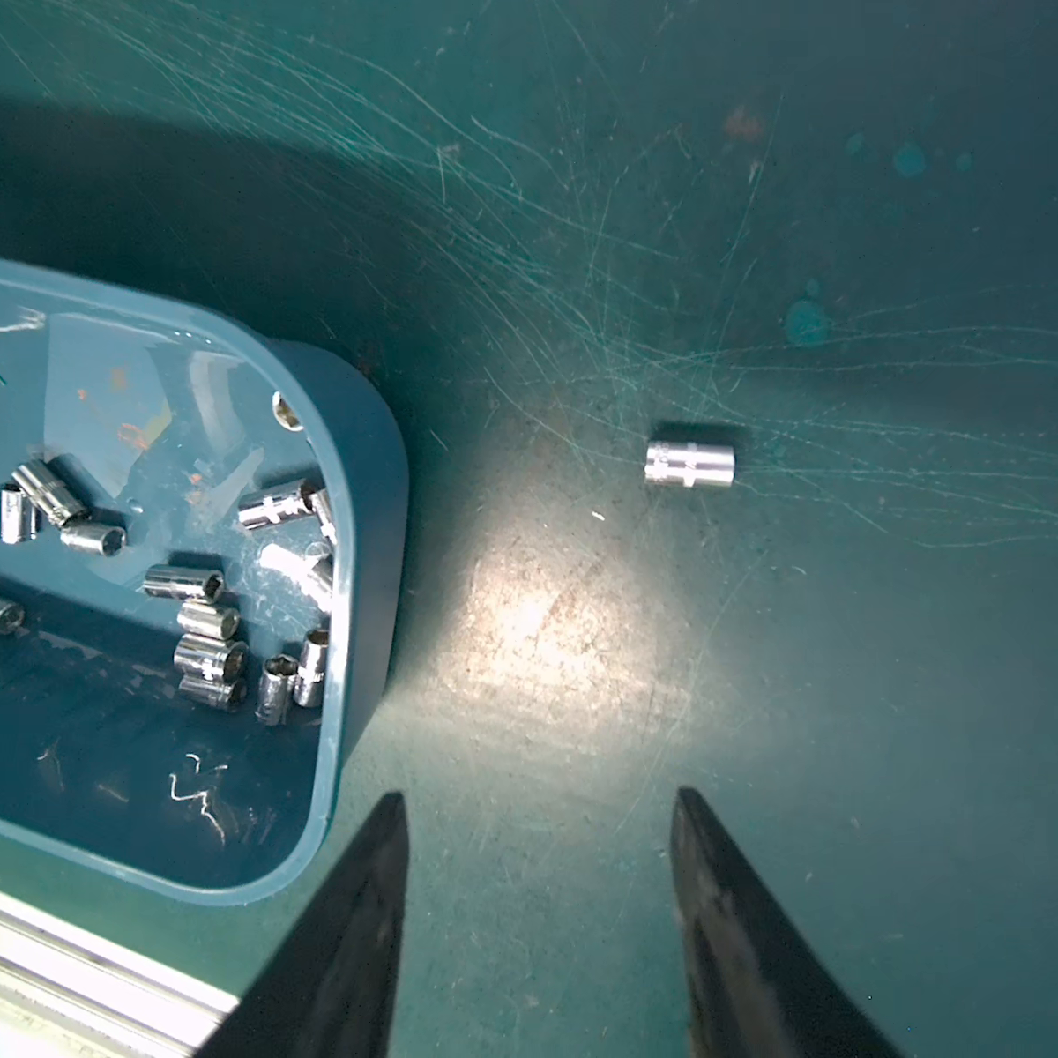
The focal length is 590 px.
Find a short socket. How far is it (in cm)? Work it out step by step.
Position in the image: (690, 464)
Endpoints: (645, 459), (736, 469)
Size in pixels = sqrt((736 - 645)**2 + (469 - 459)**2) = 92 px
Physical size ~ 2.6 cm
Depth = focal length * physical size / size in pixels = 590 * 2.6 / 92 = 16.7 cm
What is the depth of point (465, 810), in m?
0.232
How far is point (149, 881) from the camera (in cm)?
17.7
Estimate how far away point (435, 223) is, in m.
0.188
